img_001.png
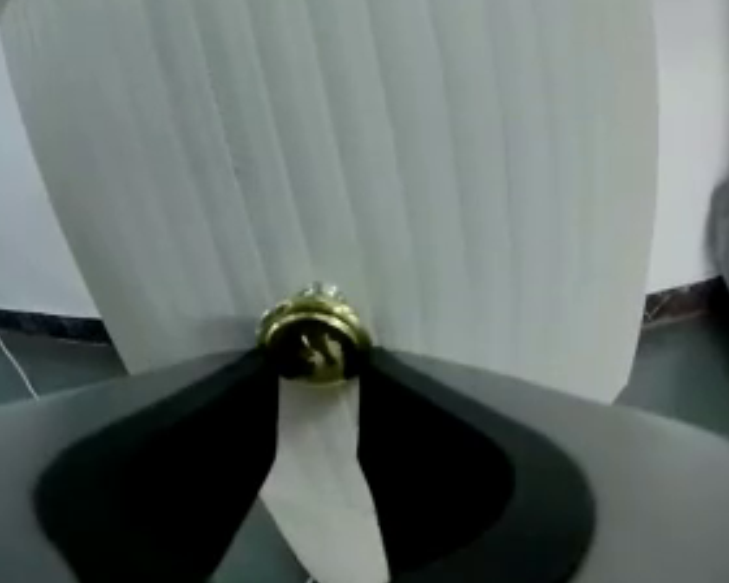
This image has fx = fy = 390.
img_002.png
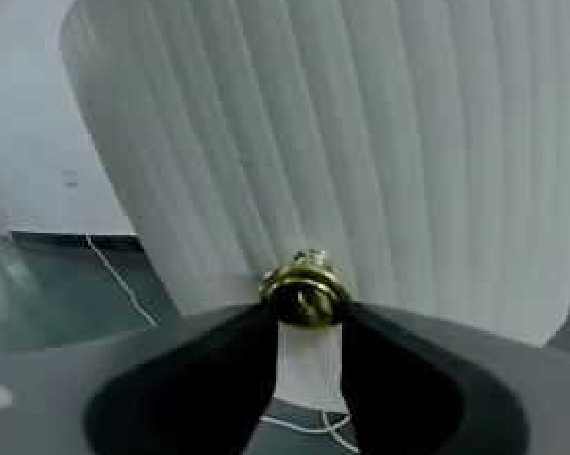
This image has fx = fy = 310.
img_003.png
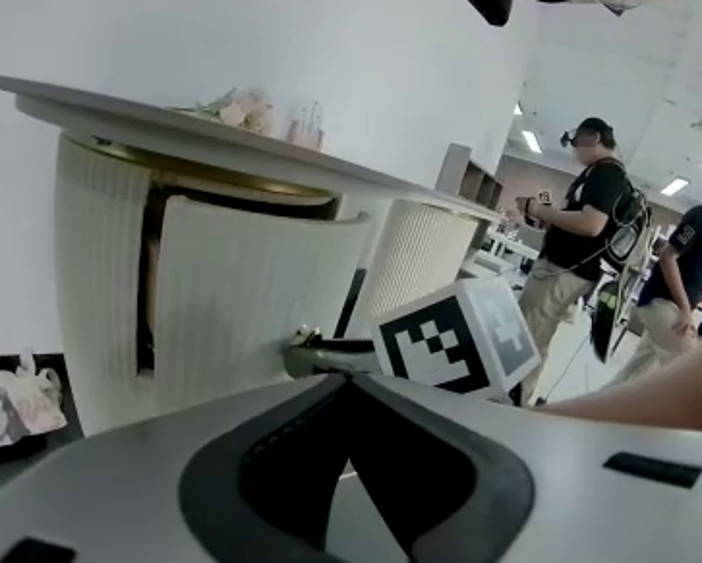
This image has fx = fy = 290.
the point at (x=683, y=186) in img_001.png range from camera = 0.64 metres
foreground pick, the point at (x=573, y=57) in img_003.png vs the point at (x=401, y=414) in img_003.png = the point at (x=401, y=414) in img_003.png
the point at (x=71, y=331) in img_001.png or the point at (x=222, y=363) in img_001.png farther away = the point at (x=71, y=331) in img_001.png
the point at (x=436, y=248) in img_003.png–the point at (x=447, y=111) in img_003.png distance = 0.92 metres
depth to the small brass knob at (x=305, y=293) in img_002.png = 0.11 metres
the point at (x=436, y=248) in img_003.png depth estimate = 0.85 metres
